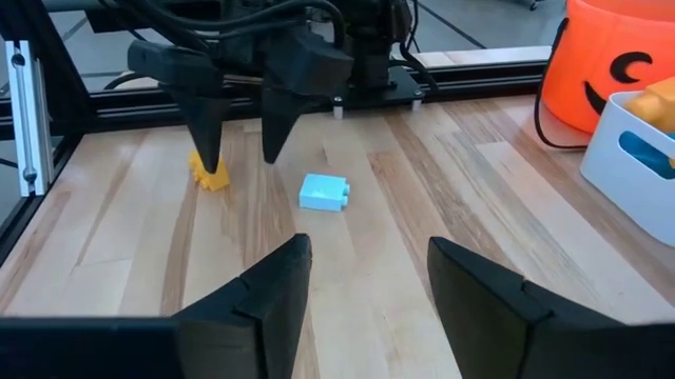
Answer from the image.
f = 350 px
<question>Does the light-blue block at pixel (324, 190) appear on the left or right relative to the tool tip? Tell me briefly.</question>
<answer>Going by the photo, left.</answer>
<question>How much farther forward along the tool axis is the light-blue block at pixel (324, 190) than the fingertips? Tell me briefly.</question>
<answer>The light-blue block at pixel (324, 190): 0.202 m.</answer>
<question>if the hand moves 0.09 m straight ahead, does it still fall short of the yellow block at pixel (214, 182)
True or false?</question>
<answer>true</answer>
<question>The yellow block at pixel (214, 182) is on the left or the right of the end effector? Tell me briefly.</question>
<answer>From what I can see, left.</answer>
